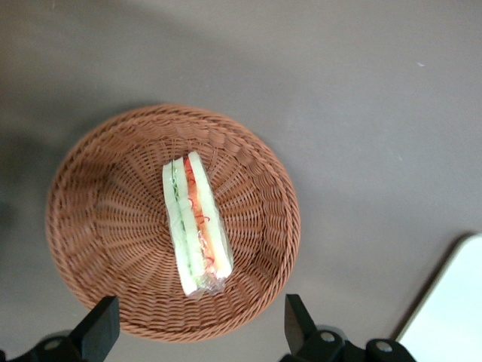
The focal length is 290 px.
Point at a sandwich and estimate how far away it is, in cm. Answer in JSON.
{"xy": [196, 225], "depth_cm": 29.0}
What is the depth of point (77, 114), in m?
0.355
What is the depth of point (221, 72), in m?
0.355
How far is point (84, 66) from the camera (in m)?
0.344
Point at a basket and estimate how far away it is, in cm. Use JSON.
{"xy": [83, 226], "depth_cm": 36.0}
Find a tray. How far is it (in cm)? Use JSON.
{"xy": [452, 317], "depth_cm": 45.5}
